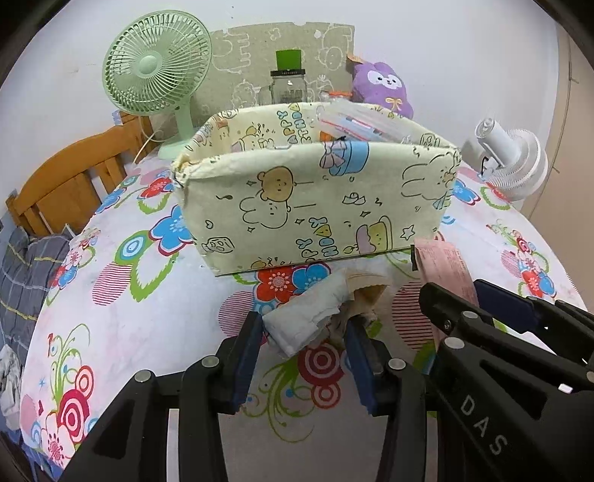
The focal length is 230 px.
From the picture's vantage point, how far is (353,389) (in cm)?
11.4

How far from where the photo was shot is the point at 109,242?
0.230 m

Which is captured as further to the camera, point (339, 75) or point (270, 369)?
point (339, 75)

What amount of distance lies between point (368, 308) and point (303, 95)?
0.455 metres

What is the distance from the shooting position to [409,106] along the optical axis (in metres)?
0.454

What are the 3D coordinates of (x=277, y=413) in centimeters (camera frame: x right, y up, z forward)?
(-1.2, -9.8, 10.6)

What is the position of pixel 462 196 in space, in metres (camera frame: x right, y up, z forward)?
(0.234, 0.069, 0.266)

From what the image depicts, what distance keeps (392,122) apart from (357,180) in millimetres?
94

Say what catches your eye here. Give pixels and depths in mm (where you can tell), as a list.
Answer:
- glass jar (287, 87)
- green fan (156, 66)
- pale yellow cartoon-print fabric box (318, 206): 141 mm

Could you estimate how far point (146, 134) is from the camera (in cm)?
49.4

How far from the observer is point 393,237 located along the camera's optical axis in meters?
0.175

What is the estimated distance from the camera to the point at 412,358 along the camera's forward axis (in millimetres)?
123

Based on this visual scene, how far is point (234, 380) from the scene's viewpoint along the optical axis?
6.6 cm

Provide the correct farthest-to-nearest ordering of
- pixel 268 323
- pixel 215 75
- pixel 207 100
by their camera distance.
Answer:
pixel 207 100, pixel 215 75, pixel 268 323

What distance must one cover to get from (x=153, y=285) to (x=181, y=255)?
4.1 centimetres

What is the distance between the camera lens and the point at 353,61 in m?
0.455

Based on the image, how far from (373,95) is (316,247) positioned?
0.469 metres

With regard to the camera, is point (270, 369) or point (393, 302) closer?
point (270, 369)
